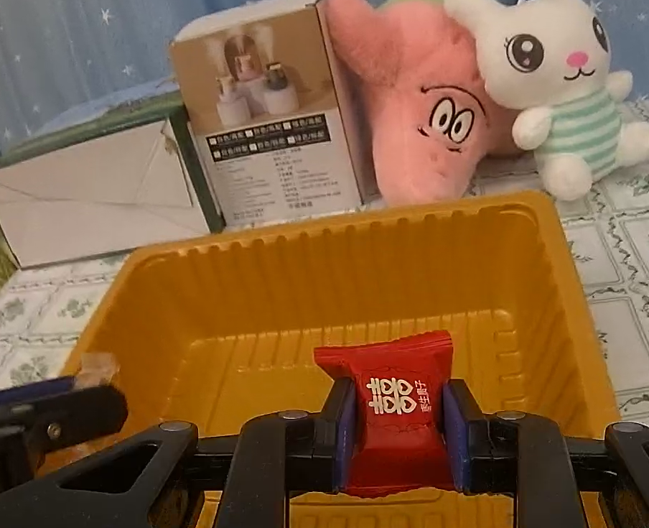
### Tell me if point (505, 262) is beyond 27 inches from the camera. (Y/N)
N.

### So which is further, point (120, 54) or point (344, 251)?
Point (120, 54).

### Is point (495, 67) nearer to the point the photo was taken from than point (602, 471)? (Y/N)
N.

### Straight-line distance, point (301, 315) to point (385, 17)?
Approx. 9.8 inches.

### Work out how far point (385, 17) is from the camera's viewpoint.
Approx. 15.9 inches.

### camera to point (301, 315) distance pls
Approx. 13.2 inches.

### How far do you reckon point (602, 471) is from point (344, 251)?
Approx. 9.4 inches.

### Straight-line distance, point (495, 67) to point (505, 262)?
Approx. 6.5 inches.

